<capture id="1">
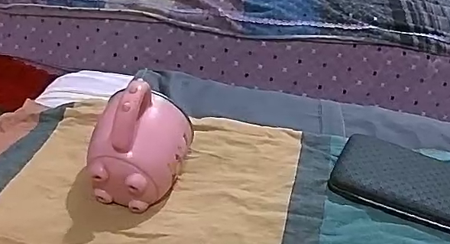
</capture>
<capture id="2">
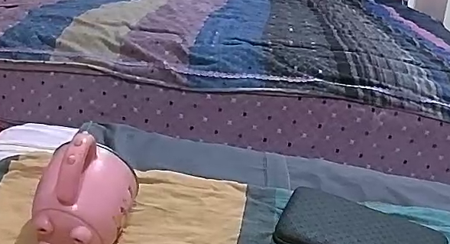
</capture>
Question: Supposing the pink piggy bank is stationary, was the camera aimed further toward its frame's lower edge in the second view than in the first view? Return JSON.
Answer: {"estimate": "no"}

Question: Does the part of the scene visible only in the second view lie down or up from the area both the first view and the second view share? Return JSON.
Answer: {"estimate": "up"}

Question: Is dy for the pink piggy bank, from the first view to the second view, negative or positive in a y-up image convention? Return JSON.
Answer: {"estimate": "negative"}

